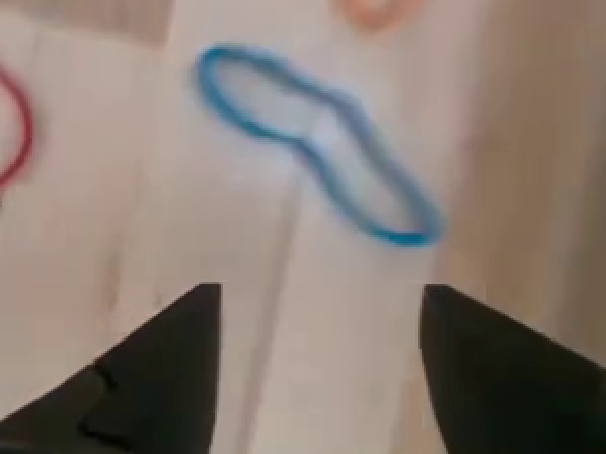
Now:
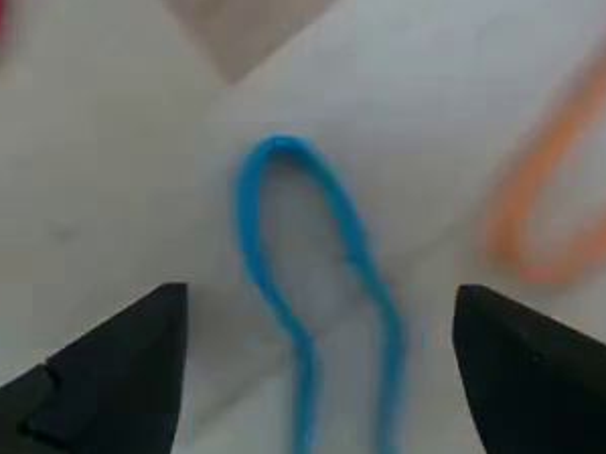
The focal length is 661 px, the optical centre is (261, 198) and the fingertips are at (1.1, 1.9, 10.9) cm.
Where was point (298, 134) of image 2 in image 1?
[212, 42]
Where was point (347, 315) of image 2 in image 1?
[314, 114]
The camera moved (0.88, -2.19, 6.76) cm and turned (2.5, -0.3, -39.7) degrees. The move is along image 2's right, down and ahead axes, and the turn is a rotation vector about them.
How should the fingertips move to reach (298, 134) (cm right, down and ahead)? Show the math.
Same point in image 1: (212, 42)
Lens distortion: small
Corrected for the turn = (212, 42) rotated by (-2.5, 0.3, 39.7) degrees = (316, 76)
Parallax in y = 76 - 134 = -58 px
Pixels from centre = 76 - 198 = -122 px
Depth = (focal length * move down - pixels from centre * move ahead) / parallax = (661 * (-2.19) - (-122) * 6.76) / (-58) = (-1447.59 - (-824.72)) / (-58) = -622.87 / (-58) = 10.7 cm
Right of the camera = (x - centre x) * depth / focal length = (298 - 261) * 10.7 / 661 = 0.6 cm
Down from the camera = (y - centre y) * depth / focal length = (134 - 198) * 10.7 / 661 = -1.0 cm
Offset = (right, down, depth) - fingertips = (0.6, -1.0, 10.7) - (1.1, 1.9, 10.9) = (-0.5, -2.9, -0.2) cm
Between the fingers? no
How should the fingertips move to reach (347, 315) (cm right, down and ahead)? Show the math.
Same point in image 1: (314, 114)
Lens distortion: small
Corrected for the turn = (314, 114) rotated by (-2.5, 0.3, 39.7) degrees = (349, 195)
Parallax in y = 195 - 315 = -120 px
Pixels from centre = 195 - 198 = -3 px
Depth = (focal length * move down - pixels from centre * move ahead) / parallax = (661 * (-2.19) - (-3) * 6.76) / (-120) = (-1447.59 - (-20.28)) / (-120) = -1427.31 / (-120) = 11.9 cm
Right of the camera = (x - centre x) * depth / focal length = (347 - 261) * 11.9 / 661 = 1.5 cm
Down from the camera = (y - centre y) * depth / focal length = (315 - 198) * 11.9 / 661 = 2.1 cm
Offset = (right, down, depth) - fingertips = (1.5, 2.1, 11.9) - (1.1, 1.9, 10.9) = (0.4, 0.2, 1.0) cm
Between the fingers? maybe
